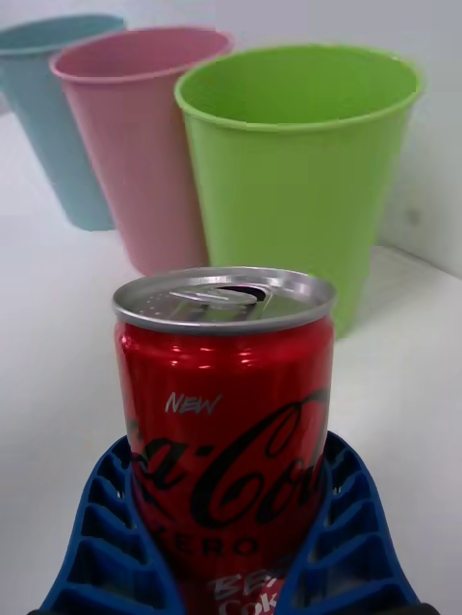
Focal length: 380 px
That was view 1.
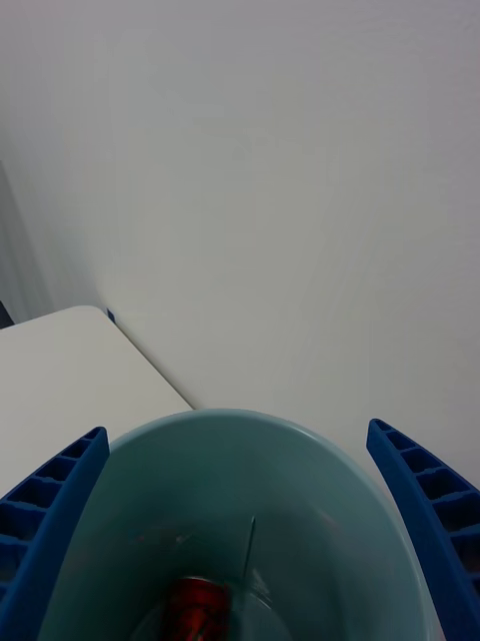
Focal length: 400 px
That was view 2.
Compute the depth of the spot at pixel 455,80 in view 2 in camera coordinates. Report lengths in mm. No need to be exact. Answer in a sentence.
That's 180 millimeters.
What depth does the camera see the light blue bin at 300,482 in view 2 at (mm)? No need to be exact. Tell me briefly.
Roughly 229 millimeters.
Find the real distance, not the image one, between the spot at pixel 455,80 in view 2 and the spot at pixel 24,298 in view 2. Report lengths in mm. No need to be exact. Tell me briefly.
Approximately 1312 millimeters.
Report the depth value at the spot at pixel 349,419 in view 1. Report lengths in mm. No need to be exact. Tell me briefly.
Roughly 320 millimeters from the viewpoint.
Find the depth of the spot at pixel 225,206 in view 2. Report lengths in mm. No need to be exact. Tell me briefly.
Estimated at 340 millimeters.
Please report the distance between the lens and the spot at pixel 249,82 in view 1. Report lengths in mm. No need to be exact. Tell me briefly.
Somewhere near 312 millimeters.
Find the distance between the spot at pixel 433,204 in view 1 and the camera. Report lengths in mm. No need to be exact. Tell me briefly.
399 millimeters.
